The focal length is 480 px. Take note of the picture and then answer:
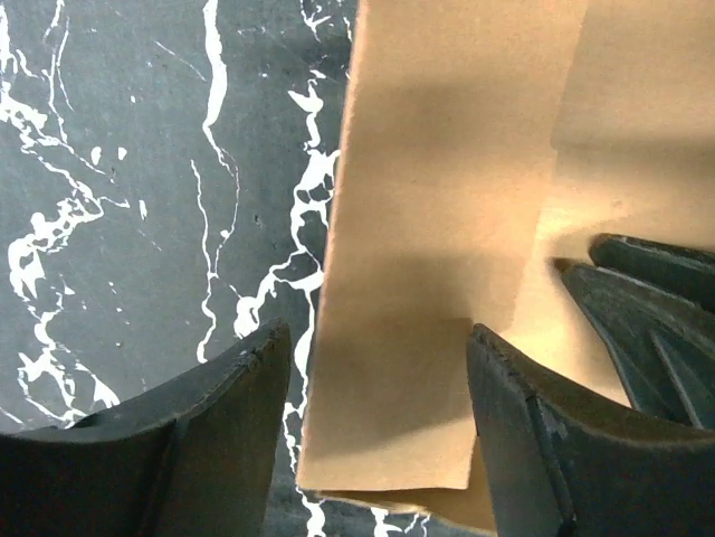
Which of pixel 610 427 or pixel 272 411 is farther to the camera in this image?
pixel 272 411

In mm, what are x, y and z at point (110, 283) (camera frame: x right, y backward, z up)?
(-111, -222, -7)

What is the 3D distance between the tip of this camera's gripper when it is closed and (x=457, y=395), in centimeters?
3.3

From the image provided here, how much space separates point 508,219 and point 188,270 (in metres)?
0.140

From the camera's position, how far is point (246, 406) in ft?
0.341

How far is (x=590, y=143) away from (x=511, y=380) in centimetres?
11.3

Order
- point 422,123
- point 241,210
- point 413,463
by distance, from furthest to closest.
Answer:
point 241,210 > point 413,463 > point 422,123

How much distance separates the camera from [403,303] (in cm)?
14.0

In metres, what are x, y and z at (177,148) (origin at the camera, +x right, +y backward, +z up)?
(-0.073, -0.200, 0.049)

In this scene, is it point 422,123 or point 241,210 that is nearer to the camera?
point 422,123

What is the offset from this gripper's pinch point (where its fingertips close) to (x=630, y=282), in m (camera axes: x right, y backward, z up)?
(0.082, -0.001, 0.015)

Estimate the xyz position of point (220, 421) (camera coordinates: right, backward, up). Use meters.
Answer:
(-0.025, -0.089, -0.028)

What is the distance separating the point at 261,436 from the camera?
0.117m

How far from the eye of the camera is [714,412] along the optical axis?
0.405ft

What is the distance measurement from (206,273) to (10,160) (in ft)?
0.315

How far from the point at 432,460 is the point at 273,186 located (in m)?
0.119

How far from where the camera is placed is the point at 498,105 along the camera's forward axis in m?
0.128

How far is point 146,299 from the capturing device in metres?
0.221

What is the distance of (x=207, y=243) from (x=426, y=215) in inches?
4.40

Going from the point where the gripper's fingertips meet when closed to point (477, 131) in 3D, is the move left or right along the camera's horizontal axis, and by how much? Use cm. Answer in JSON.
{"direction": "right", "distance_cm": 2.6}

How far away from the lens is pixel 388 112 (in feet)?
0.407

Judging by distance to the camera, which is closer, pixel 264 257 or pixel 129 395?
pixel 264 257

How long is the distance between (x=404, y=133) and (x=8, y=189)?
0.617ft

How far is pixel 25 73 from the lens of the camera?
202mm

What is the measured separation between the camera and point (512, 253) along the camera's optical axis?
143mm

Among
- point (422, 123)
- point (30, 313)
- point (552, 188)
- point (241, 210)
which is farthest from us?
point (30, 313)

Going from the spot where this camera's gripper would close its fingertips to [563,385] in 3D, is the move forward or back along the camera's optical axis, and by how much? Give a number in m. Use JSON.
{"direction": "back", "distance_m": 0.057}
